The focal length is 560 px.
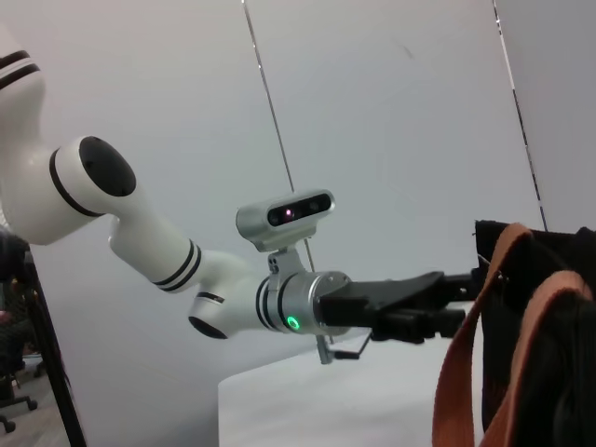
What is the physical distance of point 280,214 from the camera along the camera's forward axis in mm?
540

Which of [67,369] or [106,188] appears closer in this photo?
[106,188]

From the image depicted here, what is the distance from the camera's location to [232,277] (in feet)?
2.015

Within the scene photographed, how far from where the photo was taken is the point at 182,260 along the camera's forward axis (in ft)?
1.944

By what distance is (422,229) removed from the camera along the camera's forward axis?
0.919m

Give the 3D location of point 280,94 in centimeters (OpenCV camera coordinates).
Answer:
(-3.6, -20.1, 87.1)

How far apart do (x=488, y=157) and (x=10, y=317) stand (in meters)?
2.666

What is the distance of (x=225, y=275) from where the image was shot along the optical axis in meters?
0.616

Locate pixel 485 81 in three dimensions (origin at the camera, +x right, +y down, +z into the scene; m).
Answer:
(0.292, -0.231, 0.915)

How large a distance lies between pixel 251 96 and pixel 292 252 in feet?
1.235

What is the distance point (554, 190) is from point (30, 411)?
292.8 centimetres

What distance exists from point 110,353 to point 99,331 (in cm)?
3.6

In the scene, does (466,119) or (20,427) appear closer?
(466,119)

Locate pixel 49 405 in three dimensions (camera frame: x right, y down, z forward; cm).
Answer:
(-132.8, 94.6, 297.5)

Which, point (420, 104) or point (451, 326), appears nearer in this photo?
point (451, 326)

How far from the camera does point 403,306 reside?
0.467m

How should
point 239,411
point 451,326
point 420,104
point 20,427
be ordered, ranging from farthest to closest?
point 20,427 → point 420,104 → point 239,411 → point 451,326

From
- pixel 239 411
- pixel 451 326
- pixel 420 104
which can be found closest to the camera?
pixel 451 326

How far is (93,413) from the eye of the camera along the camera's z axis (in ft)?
2.794

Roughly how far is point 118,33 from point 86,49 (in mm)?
53

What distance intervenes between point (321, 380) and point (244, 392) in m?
0.116

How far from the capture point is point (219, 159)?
0.865 meters

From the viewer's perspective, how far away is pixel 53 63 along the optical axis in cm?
82.2
